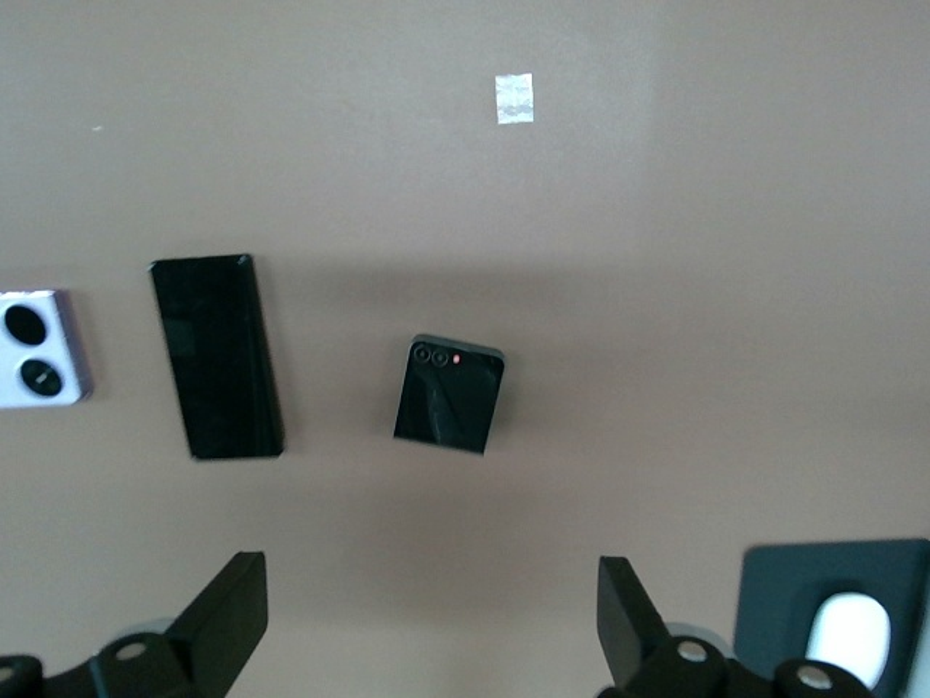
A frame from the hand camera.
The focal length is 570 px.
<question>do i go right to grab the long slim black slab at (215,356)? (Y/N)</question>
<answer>N</answer>
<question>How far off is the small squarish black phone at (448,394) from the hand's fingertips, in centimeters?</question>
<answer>~26.0 cm</answer>
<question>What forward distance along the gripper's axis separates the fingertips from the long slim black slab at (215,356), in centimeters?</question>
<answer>~25.2 cm</answer>
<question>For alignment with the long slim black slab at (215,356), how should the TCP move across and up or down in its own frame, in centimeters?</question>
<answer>left: 17.6 cm; up: 3.9 cm</answer>
